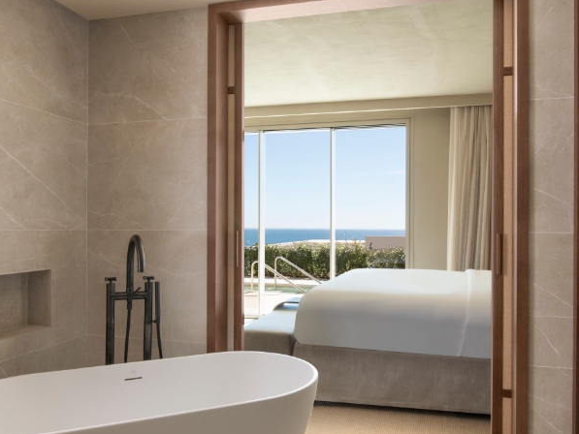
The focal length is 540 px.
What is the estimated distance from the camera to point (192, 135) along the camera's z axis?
9.30ft

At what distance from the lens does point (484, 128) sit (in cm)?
614

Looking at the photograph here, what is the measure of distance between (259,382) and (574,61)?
1962 mm

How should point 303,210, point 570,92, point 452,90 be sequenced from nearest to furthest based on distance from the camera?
point 570,92 < point 452,90 < point 303,210

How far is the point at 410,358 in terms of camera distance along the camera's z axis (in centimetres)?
331

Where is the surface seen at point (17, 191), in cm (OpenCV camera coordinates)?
(-126, -12, 256)

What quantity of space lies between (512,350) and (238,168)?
1636mm

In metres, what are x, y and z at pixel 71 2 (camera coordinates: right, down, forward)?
(-1.11, -1.10, 2.82)

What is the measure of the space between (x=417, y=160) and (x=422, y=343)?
3593 mm

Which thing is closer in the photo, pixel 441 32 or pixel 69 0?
pixel 69 0

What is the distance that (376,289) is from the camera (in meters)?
3.57

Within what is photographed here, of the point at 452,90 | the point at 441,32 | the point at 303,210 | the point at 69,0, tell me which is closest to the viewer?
the point at 69,0

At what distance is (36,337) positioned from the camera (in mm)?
2677

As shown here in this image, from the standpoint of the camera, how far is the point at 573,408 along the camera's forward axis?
2.28 m

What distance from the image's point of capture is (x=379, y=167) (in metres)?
7.67

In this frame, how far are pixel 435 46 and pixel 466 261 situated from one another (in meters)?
2.86

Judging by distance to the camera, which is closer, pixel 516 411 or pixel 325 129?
pixel 516 411

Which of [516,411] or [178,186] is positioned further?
[178,186]

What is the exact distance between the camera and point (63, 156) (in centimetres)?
285

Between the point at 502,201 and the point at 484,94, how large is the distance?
3.92 m

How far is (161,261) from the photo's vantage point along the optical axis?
2.89 m

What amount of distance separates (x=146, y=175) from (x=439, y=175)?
435cm

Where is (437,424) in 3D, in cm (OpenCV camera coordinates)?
(89, 124, 317)
